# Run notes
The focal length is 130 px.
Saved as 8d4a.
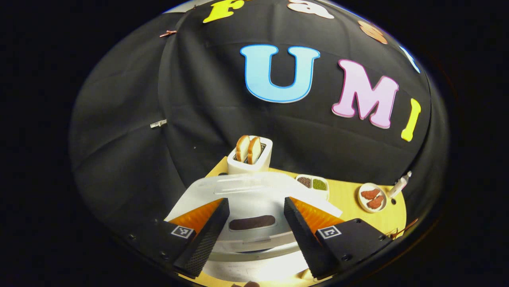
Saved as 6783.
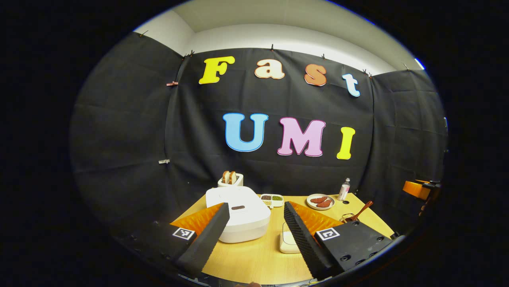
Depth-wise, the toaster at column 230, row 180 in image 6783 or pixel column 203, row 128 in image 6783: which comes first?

The toaster at column 230, row 180 in image 6783

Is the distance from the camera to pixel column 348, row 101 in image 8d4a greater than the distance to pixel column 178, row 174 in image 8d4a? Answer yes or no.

No

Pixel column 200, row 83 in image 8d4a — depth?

About 534 millimetres

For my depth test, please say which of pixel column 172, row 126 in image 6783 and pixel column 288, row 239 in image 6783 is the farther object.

Pixel column 172, row 126 in image 6783

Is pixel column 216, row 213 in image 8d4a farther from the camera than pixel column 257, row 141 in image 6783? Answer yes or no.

No

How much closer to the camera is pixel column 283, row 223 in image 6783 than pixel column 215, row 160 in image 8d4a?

230 millimetres

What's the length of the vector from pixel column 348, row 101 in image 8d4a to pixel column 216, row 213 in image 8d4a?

About 612 millimetres

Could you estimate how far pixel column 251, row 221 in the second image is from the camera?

About 355 millimetres

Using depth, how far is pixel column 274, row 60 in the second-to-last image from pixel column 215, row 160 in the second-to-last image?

About 705 millimetres

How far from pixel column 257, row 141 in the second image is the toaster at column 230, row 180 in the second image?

About 378 millimetres

